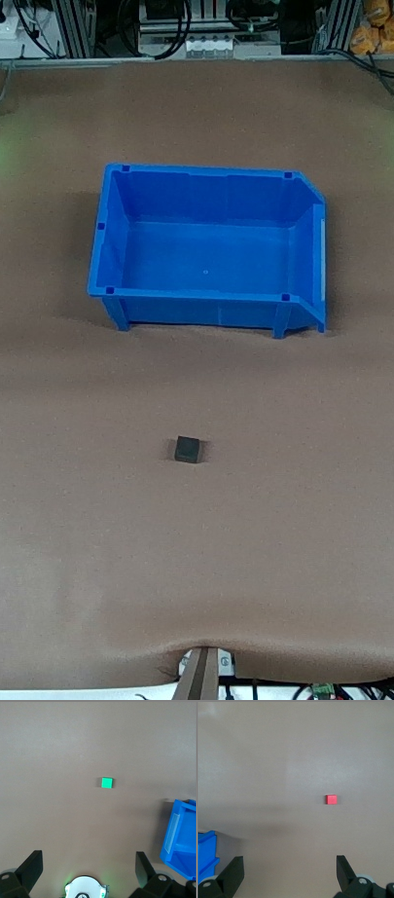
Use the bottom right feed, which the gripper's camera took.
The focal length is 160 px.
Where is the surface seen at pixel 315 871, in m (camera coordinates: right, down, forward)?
(0.085, 0.308, 0.673)

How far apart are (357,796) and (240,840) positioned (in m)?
0.523

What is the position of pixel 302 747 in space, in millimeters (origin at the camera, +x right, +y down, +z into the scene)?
(27, -209, 630)

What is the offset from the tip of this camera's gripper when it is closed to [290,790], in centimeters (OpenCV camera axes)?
(-1.5, -9.9, 48.3)

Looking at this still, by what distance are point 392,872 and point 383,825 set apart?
21.5cm

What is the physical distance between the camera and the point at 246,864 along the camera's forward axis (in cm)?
68.2

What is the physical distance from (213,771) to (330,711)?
0.529 metres

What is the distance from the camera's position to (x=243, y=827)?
66.7 cm

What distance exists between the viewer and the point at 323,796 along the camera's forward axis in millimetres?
644

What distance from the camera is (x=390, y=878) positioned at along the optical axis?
0.664 metres

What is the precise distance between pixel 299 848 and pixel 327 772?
1.100 feet

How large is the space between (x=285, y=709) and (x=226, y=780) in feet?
1.202

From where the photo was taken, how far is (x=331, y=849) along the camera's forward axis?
66.2 cm

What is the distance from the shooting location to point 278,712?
2.038 feet

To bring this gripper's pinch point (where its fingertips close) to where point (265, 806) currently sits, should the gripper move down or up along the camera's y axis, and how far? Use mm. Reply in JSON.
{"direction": "up", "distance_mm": 34}

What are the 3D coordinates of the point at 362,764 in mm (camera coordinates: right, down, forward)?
(269, -142, 627)

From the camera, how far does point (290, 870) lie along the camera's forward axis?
0.677 m

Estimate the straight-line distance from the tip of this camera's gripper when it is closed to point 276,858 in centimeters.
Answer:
54.9

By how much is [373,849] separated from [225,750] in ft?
2.413

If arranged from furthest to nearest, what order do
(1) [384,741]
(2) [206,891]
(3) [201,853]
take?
1. (1) [384,741]
2. (3) [201,853]
3. (2) [206,891]

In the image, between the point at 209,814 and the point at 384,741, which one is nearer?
the point at 384,741

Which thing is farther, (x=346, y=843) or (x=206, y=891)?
(x=346, y=843)

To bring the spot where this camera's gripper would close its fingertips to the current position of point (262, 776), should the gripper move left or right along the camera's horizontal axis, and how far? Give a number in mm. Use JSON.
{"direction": "left", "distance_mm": 132}

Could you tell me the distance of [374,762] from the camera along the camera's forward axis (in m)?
0.624

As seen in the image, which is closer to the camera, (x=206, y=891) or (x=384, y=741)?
(x=206, y=891)

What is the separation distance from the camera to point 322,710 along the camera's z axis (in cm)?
61.4

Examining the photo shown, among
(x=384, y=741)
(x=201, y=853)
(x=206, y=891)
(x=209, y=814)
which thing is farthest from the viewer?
(x=209, y=814)
